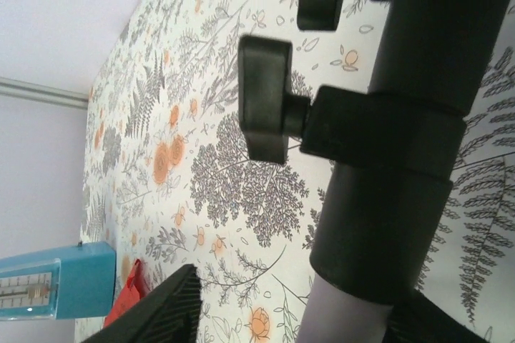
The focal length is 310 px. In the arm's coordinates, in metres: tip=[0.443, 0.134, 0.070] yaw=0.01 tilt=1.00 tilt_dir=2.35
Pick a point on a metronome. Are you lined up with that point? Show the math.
Metronome: pixel (51, 284)
Spot straight below the gripper: (383, 270)
Gap right in the picture ≈ -0.446 m
Gap up in the picture ≈ -0.046 m
Picture right, in the arm's axes = (cos(yaw), sin(yaw)) = (cos(0.01), sin(0.01)) = (1.000, 0.010)
Picture up, in the arm's axes = (-sin(yaw), cos(yaw)) = (-0.010, 1.000)
Move = gap right × picture right + gap up × picture up = -0.446 × (1.000, 0.010) + (-0.046) × (-0.010, 1.000) = (-0.446, -0.050) m
Goal = tip + move = (0.443, 0.134) + (-0.446, -0.050) = (-0.003, 0.084) m
Length of the move = √((-0.446)² + (-0.050)²) = 0.449 m
Lined up (within 0.02 m)? 0.449 ≥ 0.02, so no
